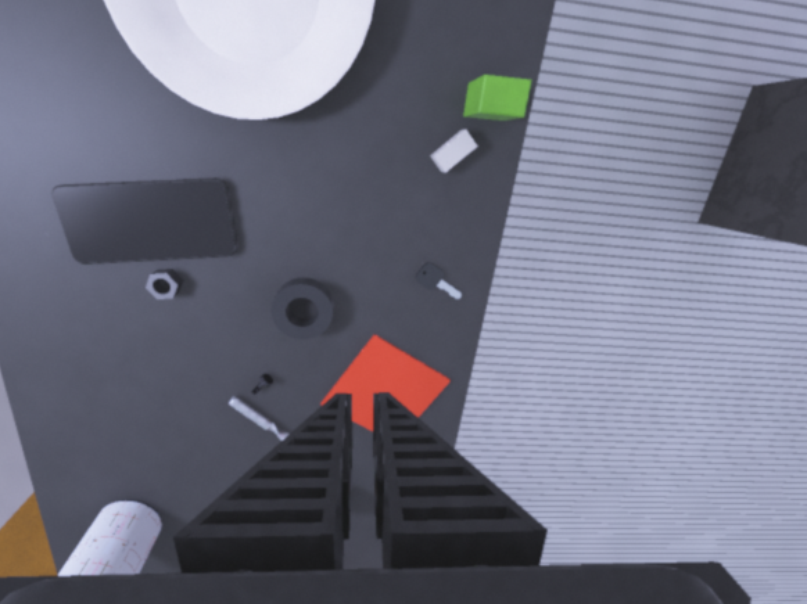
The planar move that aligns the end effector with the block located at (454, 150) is 0.081 m to the right and 0.077 m up.
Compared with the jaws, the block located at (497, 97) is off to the right.
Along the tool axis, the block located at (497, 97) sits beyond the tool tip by 0.216 m.
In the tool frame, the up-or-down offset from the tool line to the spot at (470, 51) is 0.156 m up.
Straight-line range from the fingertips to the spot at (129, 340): 0.363 m.
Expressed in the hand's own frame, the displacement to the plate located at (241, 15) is 0.093 m to the left, 0.177 m up and 0.244 m forward.
